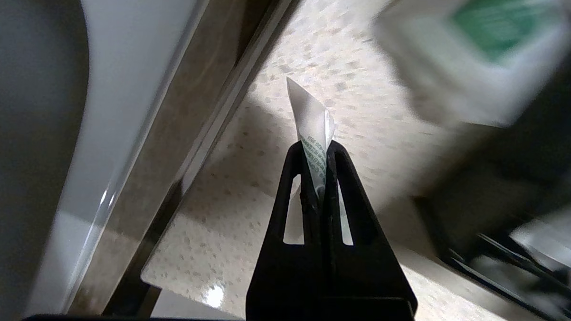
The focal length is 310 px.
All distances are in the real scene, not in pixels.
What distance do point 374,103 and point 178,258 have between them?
6.11 inches

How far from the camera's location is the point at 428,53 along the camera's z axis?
5.63 inches

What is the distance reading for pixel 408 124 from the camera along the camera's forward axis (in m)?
0.160

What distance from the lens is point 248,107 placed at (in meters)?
0.155

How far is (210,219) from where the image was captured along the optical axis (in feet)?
0.614

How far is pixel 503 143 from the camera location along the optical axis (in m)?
0.163

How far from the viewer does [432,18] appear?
0.446ft

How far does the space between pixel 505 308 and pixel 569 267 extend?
0.221 ft

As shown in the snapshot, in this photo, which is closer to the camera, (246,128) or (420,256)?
(246,128)

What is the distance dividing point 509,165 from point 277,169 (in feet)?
0.424

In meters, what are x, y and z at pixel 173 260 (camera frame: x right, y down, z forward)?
(-0.073, 0.066, 0.202)

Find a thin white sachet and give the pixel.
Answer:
[311,118]

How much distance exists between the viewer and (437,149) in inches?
6.56

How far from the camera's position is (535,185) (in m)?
0.170

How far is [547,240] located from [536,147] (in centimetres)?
6.6

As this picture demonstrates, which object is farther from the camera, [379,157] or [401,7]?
[379,157]

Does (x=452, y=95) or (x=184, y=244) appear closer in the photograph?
(x=452, y=95)

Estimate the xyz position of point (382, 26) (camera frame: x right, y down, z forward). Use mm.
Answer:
(44, -60, 138)
